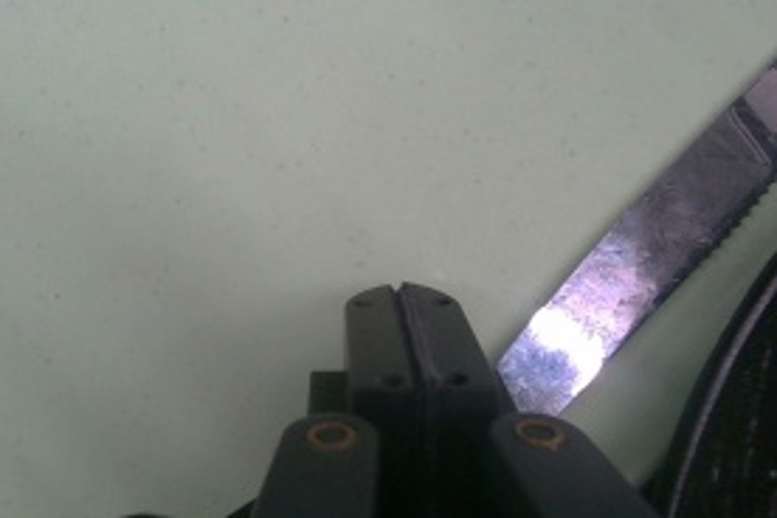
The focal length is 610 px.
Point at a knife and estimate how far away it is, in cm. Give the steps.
Location: (671, 229)
Edge pixels: (660, 181), (721, 239)
Apparent size = √((721 − 660)² + (239 − 181)²) = 84 px
Real size ≈ 1.5 cm
Depth = focal length × real size ÷ apparent size = 610 × 1.5 ÷ 84 = 10.9 cm
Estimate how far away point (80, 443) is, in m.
0.120
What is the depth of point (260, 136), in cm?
12.0
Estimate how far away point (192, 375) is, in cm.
11.8
